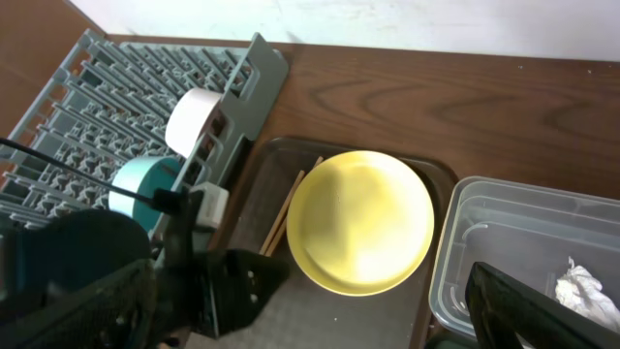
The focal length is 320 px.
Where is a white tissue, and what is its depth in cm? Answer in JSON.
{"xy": [579, 296], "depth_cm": 29.2}
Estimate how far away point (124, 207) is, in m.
0.396
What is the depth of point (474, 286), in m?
0.093
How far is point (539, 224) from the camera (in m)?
0.334
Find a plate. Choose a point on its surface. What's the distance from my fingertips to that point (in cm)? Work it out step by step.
Where the fingertips would meet: pixel (306, 288), depth ≈ 9.5 cm
Plate: pixel (360, 222), depth ≈ 40.9 cm
Ahead = object depth − fingertip depth = 40.9 − 9.5 = 31.4 cm
Right of the fingertips ≈ 7.0 cm
Down from the fingertips ≈ 2.9 cm
Straight-line distance = √(ahead² + right² + down²) = √(31.4² + 7.0² + 2.9²) = 32.3 cm
